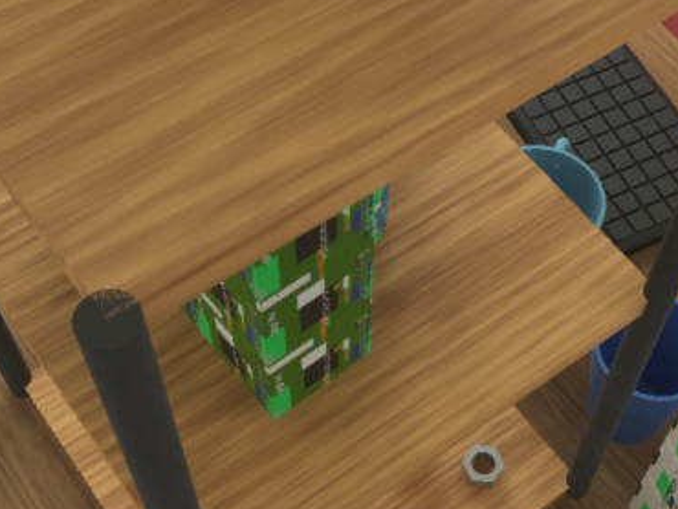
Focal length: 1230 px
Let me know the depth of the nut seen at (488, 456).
The camera is 83.9 centimetres from the nut seen at (488, 456).
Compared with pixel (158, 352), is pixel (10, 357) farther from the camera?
Yep.
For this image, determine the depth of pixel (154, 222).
Maybe 32.8 centimetres.
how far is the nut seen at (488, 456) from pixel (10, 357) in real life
About 33.0 centimetres, straight-line.
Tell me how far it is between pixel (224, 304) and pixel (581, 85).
They're about 57.0 centimetres apart.
